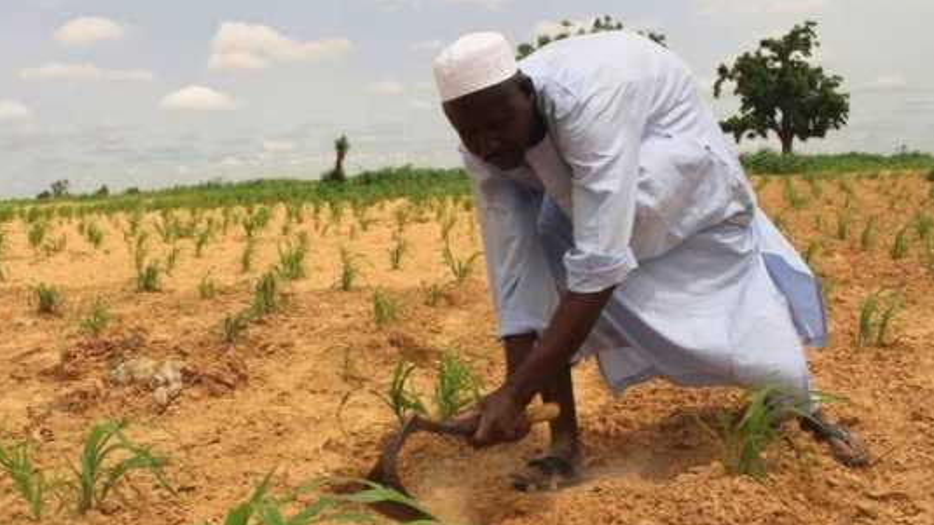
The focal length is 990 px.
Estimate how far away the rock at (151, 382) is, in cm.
337.7
